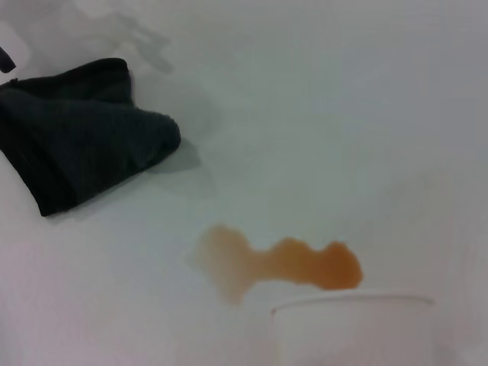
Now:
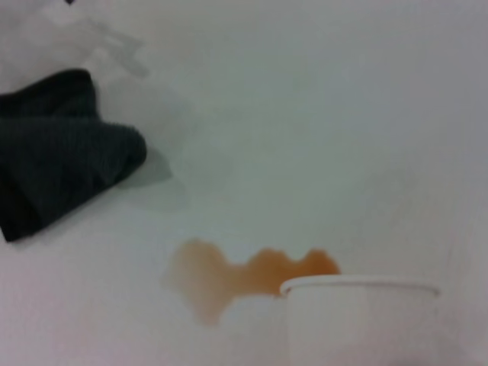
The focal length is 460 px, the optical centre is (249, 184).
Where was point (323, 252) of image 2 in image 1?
[343, 245]
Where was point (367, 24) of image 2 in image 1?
[394, 32]
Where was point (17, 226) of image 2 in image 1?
[52, 202]
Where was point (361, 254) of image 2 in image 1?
[378, 248]
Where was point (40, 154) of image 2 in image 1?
[78, 135]
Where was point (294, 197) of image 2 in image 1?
[317, 191]
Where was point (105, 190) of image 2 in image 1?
[137, 173]
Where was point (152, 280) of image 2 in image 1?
[178, 261]
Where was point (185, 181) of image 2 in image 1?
[213, 169]
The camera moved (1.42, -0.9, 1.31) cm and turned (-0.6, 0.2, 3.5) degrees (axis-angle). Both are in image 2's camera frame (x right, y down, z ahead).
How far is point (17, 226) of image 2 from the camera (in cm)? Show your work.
In image 1: (52, 202)
Lens distortion: small
With the camera's turn undone = (52, 202) rotated by (0.6, -0.2, -3.5) degrees = (52, 209)
Disparity in x = 52 - 17 = 35 px
Pixels from centre = 52 - 249 = -197 px
Depth = (focal length * move right - pixels from centre * move ahead) / disparity = (460 * 1.42 - (-197) * 1.31) / 35 = (653.2 - (-258.07)) / 35 = 911.27 / 35 = 26.0 cm
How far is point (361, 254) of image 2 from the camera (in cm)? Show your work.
In image 1: (378, 248)
Lens distortion: small
With the camera's turn undone = (378, 248) rotated by (0.6, -0.2, -3.5) degrees = (380, 235)
Disparity in x = 380 - 361 = 19 px
Pixels from centre = 380 - 249 = 131 px
Depth = (focal length * move right - pixels from centre * move ahead) / disparity = (460 * 1.42 - 131 * 1.31) / 19 = (653.2 - 171.61) / 19 = 481.59 / 19 = 25.3 cm
